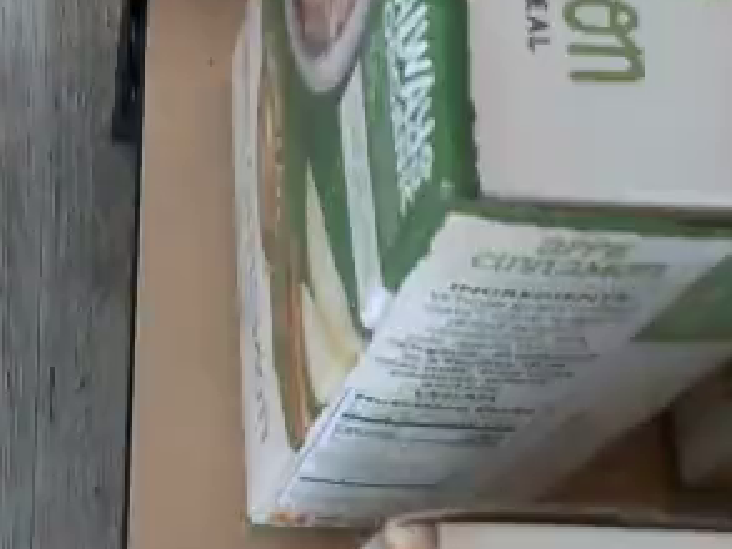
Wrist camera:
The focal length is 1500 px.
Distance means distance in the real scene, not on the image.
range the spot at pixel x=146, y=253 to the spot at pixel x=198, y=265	14 millimeters.
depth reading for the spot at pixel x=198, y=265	390 millimeters.
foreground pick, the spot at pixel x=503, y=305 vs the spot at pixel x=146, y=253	The spot at pixel x=503, y=305.
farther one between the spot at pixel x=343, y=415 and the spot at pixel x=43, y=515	The spot at pixel x=43, y=515.
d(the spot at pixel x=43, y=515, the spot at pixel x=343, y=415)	196 millimeters.
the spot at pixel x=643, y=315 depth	218 millimeters.
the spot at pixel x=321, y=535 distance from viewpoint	367 millimeters.
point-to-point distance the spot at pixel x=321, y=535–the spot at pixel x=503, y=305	168 millimeters.
